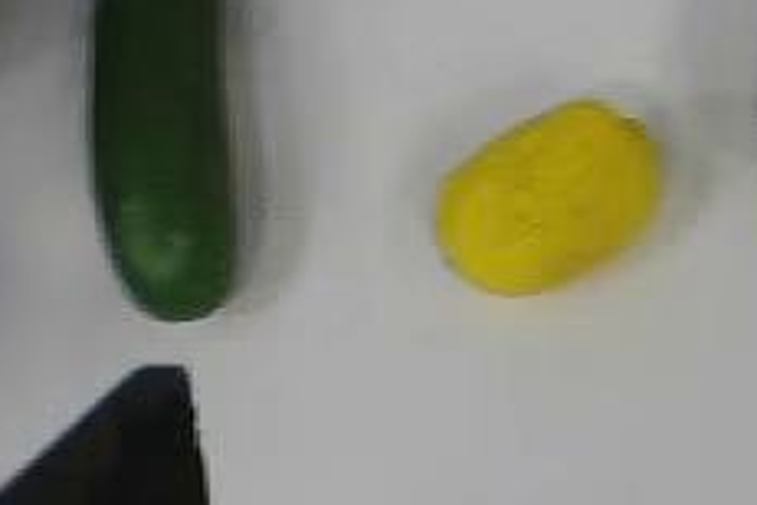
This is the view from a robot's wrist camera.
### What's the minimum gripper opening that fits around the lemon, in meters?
I'd put it at 0.047 m.

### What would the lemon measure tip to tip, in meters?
I'd guess 0.072 m.

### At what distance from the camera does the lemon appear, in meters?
0.443 m or so.

